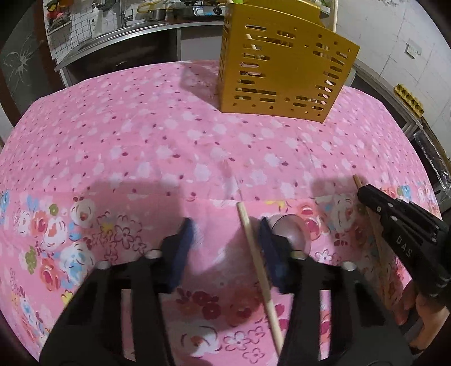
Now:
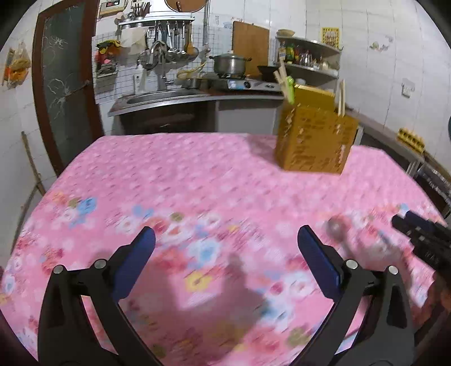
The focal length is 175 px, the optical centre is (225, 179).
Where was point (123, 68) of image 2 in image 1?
[77, 16]
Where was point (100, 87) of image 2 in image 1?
[54, 41]
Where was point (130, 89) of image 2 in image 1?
[87, 34]
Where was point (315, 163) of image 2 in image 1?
[278, 103]
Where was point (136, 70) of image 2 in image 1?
[91, 14]
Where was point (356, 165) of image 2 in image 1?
[348, 113]
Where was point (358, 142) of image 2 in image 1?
[349, 84]
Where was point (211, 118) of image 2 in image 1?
[173, 49]
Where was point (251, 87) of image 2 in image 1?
[222, 13]
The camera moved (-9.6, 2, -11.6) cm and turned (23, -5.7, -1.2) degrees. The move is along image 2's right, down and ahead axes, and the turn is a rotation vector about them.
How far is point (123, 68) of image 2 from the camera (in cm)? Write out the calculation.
Same point in image 1: (77, 16)
Lens distortion: too large to triangulate
Depth ≈ 98.1 cm
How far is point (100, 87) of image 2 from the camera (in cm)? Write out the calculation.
Same point in image 1: (54, 41)
Lens distortion: too large to triangulate
Depth ≈ 96.9 cm
